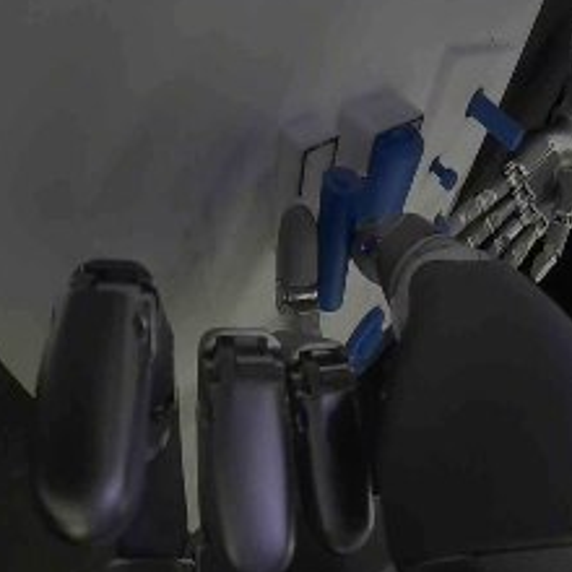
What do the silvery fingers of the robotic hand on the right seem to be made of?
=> Metal
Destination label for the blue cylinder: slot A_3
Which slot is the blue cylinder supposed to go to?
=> Slot A_3
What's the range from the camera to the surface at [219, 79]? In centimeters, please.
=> 9.2 cm
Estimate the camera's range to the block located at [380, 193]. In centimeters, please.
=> 14.5 cm
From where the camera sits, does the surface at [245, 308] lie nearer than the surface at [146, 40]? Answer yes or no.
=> no
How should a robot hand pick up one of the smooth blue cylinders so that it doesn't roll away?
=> Close the fingers around it from opposite sides with a gentle, even grip before lifting.
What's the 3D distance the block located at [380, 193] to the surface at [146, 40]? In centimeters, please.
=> 10.4 cm
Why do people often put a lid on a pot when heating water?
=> The lid traps heat, so the water boils sooner and uses less energy.
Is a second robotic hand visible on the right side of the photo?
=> Yes, it is
